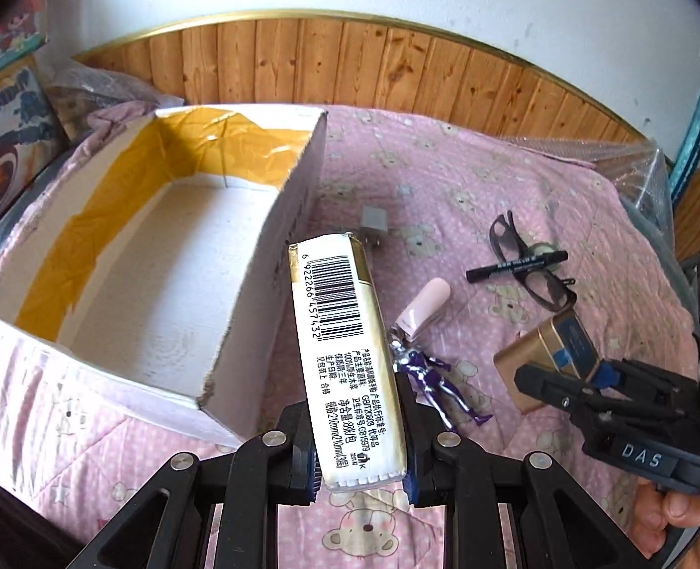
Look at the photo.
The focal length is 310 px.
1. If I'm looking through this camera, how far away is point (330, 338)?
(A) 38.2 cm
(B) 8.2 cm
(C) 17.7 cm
B
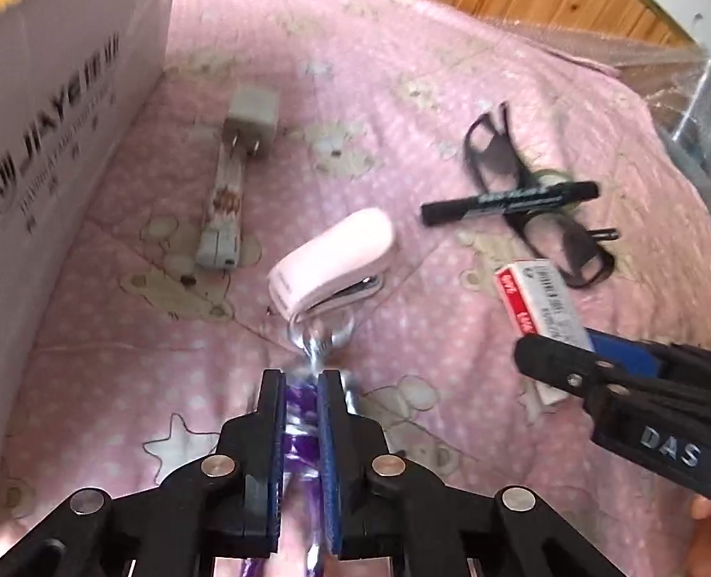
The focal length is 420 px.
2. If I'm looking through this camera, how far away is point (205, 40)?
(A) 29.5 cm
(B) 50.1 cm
A
